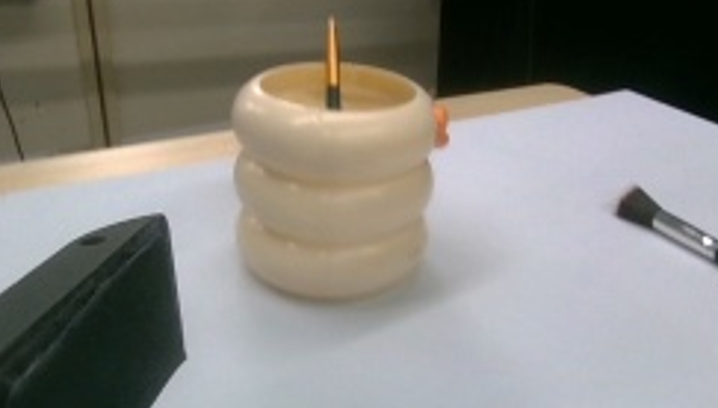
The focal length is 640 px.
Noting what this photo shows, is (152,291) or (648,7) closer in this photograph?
(152,291)

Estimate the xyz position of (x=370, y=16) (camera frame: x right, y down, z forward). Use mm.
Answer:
(37, -531, 1808)

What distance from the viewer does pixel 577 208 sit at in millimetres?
433

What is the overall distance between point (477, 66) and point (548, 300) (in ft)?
4.268

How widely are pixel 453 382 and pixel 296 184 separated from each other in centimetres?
11.3

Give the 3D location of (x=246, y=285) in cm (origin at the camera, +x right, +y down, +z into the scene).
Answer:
(-5.7, 4.2, 33.9)

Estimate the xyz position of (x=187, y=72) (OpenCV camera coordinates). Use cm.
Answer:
(-40.8, -31.7, 158.1)

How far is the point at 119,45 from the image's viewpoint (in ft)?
4.821

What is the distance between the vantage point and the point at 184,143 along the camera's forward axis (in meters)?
0.549

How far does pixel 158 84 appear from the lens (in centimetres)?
155.7

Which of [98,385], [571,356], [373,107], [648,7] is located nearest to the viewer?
[98,385]

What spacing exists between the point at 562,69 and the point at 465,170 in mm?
1201

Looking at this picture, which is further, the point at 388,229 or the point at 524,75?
the point at 524,75

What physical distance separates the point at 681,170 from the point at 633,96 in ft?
0.649

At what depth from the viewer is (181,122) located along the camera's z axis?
1628 mm

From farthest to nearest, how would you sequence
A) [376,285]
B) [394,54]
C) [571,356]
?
[394,54]
[376,285]
[571,356]

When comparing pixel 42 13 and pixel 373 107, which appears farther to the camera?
pixel 42 13

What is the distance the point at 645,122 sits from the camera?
0.596 m

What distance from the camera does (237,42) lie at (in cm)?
162.1

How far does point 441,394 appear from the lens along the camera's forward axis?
273mm

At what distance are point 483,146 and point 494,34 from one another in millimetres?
1102

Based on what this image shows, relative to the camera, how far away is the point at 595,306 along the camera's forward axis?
33.2 cm

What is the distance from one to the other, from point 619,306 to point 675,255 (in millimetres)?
79
